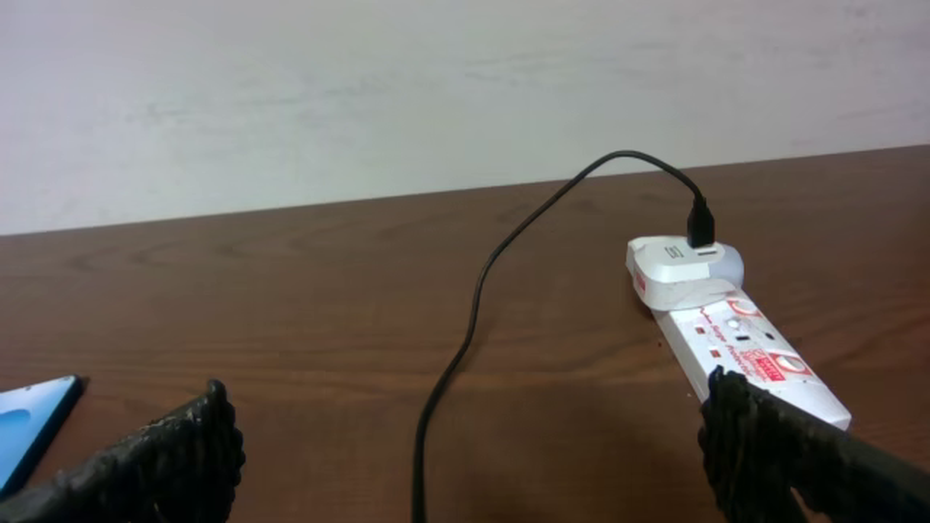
[request] how far ahead along the gripper direction is the phone at pixel column 37, row 406
Report lengths in millimeters. Roughly is fine.
[reply] Still 199 mm.
